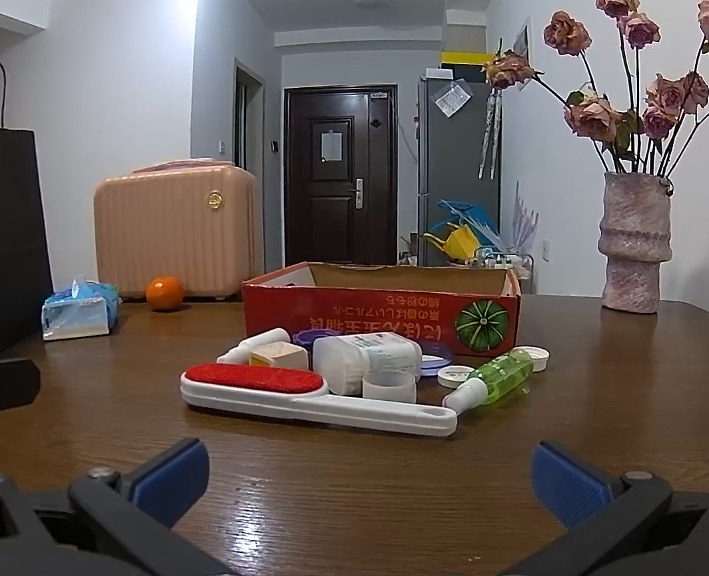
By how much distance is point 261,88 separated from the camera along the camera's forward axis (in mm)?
4268

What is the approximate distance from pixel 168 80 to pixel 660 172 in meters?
2.941

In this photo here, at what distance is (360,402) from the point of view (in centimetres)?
35.9

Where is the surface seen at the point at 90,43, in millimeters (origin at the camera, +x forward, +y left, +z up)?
(2806, 1847, 1740)

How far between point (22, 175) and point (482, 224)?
2.487 metres

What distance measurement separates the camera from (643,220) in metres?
0.702

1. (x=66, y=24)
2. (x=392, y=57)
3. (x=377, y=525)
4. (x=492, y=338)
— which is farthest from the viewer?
(x=392, y=57)

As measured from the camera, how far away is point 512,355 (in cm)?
43.6

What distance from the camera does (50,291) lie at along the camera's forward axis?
70.6 centimetres

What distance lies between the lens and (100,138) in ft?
9.548

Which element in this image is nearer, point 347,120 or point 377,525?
point 377,525

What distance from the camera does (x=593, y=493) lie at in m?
0.090

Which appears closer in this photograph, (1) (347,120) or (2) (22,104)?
(2) (22,104)

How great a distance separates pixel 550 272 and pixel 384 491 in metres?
1.906

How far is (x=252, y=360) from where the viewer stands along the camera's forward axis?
1.471ft

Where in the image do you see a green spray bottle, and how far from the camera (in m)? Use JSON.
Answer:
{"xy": [494, 375], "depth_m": 0.398}

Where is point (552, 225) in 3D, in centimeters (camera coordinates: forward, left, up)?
(196.1, -82.9, 27.4)

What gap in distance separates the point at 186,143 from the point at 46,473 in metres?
2.924
